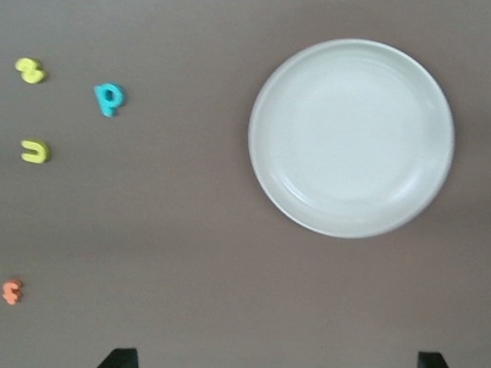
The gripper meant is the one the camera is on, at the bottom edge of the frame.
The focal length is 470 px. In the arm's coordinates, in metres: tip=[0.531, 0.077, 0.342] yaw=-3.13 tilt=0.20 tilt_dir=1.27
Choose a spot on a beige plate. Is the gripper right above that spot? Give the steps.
Beige plate: at (349, 135)
Going straight down, the gripper lands at: (319, 149)
Offset right in the picture ≈ 0.030 m
Offset up in the picture ≈ 0.015 m
Picture right, in the arm's axes = (cos(yaw), sin(yaw)) = (cos(-3.13), sin(-3.13)) = (-1.000, -0.012)
Picture up, in the arm's axes = (-sin(yaw), cos(yaw)) = (0.012, -1.000)
Move = offset right * picture right + offset up * picture up = 0.030 * (-1.000, -0.012) + 0.015 * (0.012, -1.000) = (-0.030, -0.015) m
New position = tip + move = (0.531, 0.077) + (-0.030, -0.015) = (0.501, 0.062) m
Distance to move = sqrt((-0.030)^2 + (-0.015)^2) = 0.034 m
Lined up (within 0.02 m)? 0.034 >= 0.02, so no
